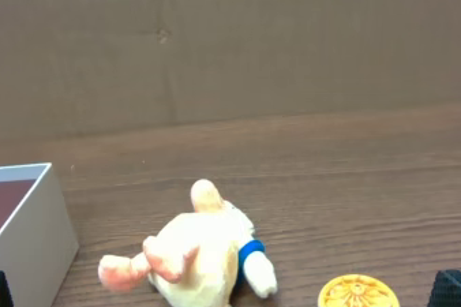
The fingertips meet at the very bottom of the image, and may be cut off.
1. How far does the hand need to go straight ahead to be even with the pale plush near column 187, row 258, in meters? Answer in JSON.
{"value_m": 0.151}
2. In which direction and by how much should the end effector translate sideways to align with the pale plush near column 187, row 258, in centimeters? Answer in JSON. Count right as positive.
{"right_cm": -1.7}
